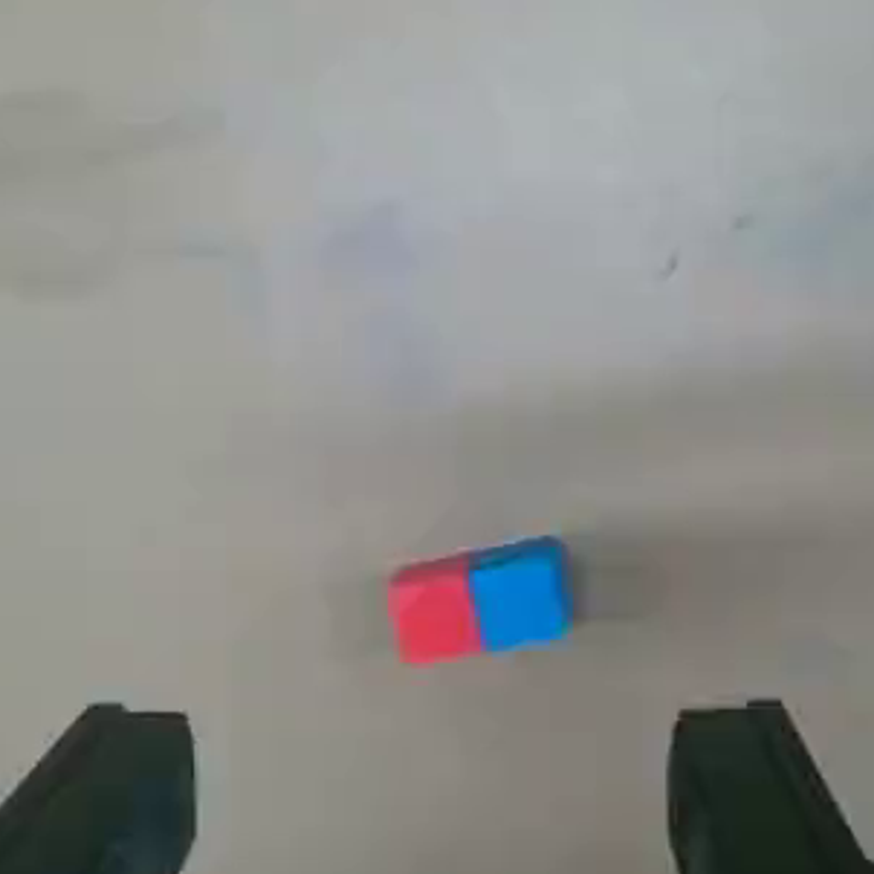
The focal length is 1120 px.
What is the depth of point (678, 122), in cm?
47.5
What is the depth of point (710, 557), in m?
0.49
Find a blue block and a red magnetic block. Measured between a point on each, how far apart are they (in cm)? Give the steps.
Blue block: pixel (519, 580), depth ≈ 46.8 cm
Red magnetic block: pixel (429, 594), depth ≈ 47.2 cm
Offset across the image ≈ 3.8 cm
Depth offset = 47.2 − 46.8 = 0.4 cm
Total distance = √(offset across the image² + depth offset²) = √(3.8² + 0.4²) = 3.8 cm
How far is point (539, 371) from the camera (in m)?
0.49
